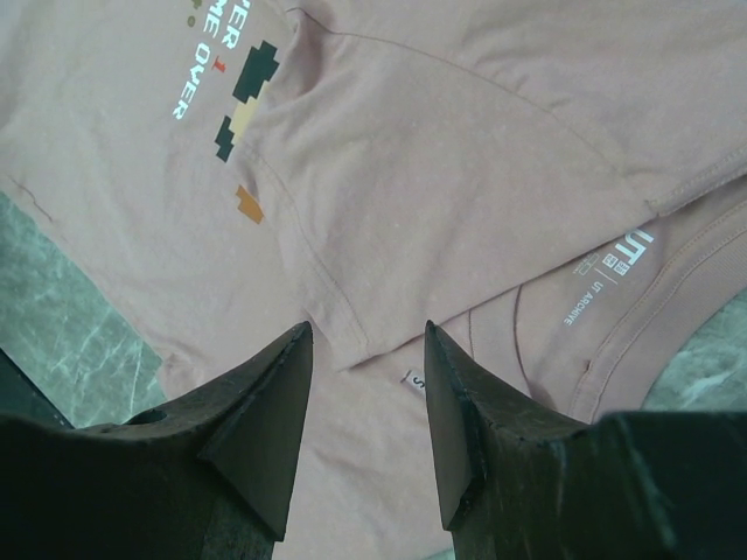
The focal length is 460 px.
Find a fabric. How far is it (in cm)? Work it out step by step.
Pixel: (470, 142)
Edges: (257, 183), (724, 183)
Span in the image = 724 - 257 = 467 px
True span ≈ 25.2 cm
Depth = focal length · true span / span in the image = 460 · 25.2 / 467 = 24.8 cm
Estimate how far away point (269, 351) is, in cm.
11.8
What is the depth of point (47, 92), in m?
0.41
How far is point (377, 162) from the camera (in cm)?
26.2
